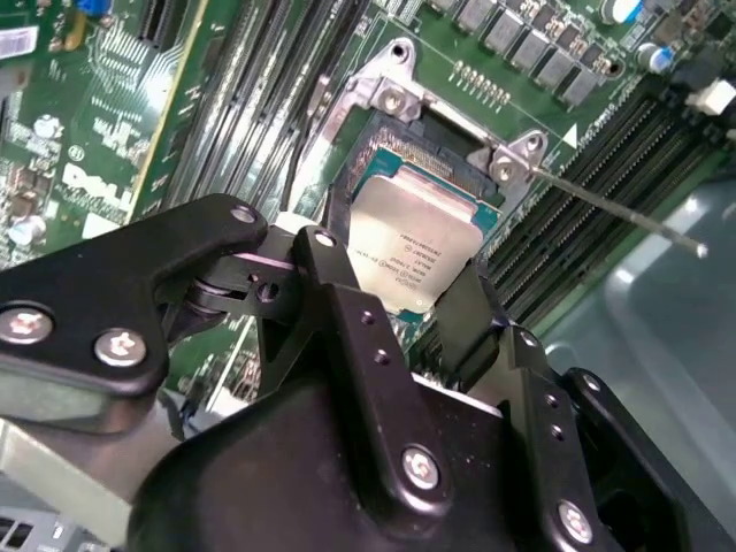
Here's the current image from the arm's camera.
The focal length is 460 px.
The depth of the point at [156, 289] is 3in.
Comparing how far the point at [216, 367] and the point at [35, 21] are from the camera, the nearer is the point at [35, 21].
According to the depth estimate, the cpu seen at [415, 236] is 6in from the camera.
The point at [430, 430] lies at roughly 3in from the camera.
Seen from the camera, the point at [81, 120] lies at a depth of 6in.
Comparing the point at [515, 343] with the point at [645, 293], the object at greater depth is the point at [645, 293].
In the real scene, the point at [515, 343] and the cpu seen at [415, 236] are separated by 2in, point to point.
